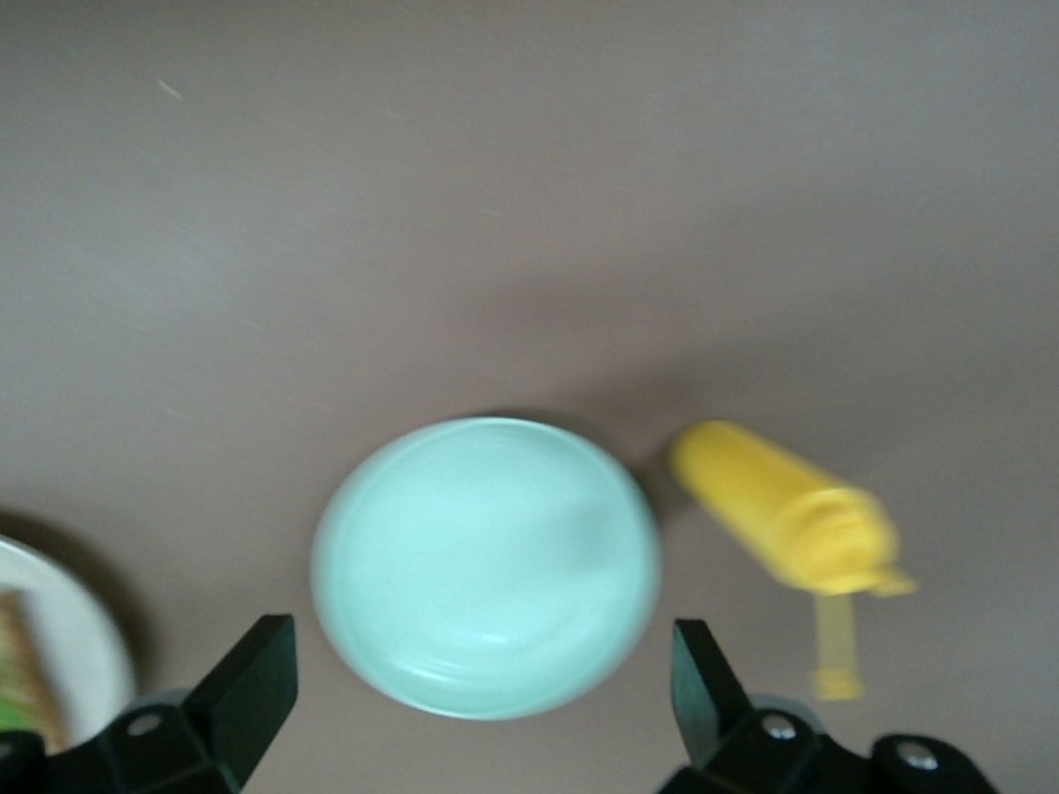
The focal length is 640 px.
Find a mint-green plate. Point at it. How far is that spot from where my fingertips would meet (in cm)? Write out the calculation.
Where the fingertips would meet: pixel (491, 633), depth ≈ 16.4 cm
Mint-green plate: pixel (487, 569), depth ≈ 40.8 cm
Forward = object depth - fingertip depth = 40.8 - 16.4 = 24.4 cm
Right of the fingertips ≈ -1.9 cm
Down from the fingertips ≈ 4.8 cm
Distance = √(forward² + right² + down²) = √(24.4² + (-1.9)² + 4.8²) = 24.9 cm
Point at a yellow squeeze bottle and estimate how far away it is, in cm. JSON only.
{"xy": [821, 536], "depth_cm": 26.5}
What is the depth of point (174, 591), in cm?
39.4
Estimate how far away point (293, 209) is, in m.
0.351
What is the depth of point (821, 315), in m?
0.400
